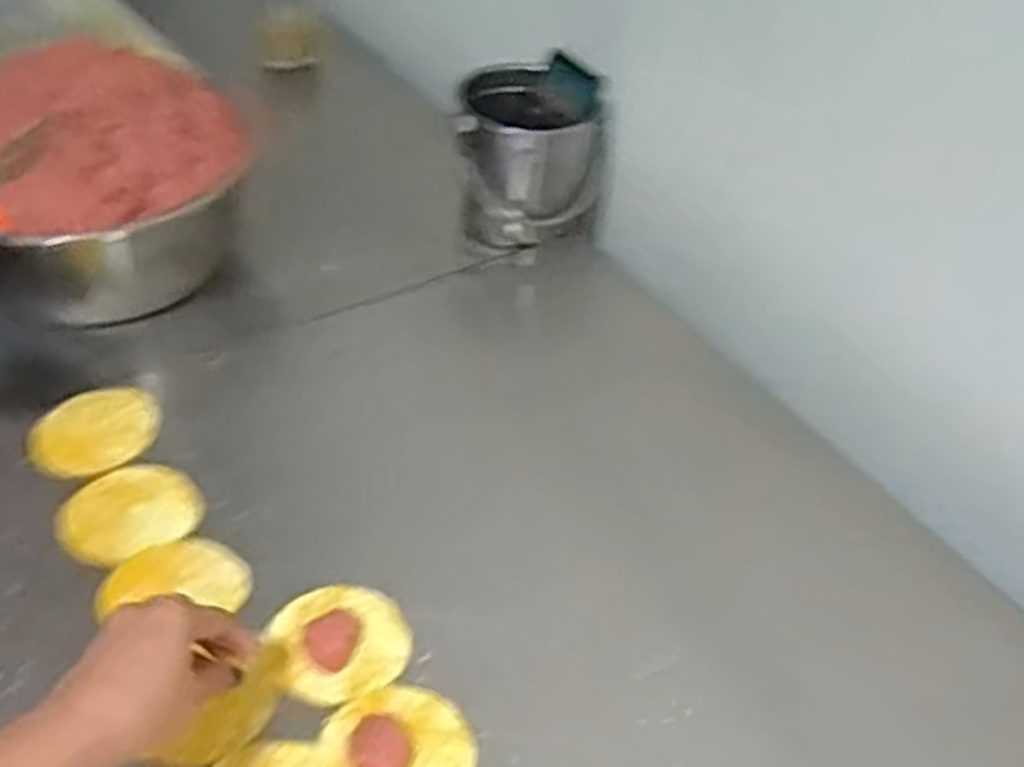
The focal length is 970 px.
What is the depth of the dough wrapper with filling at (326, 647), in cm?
61.7
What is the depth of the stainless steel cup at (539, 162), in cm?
93.2
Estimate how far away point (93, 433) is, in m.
0.726
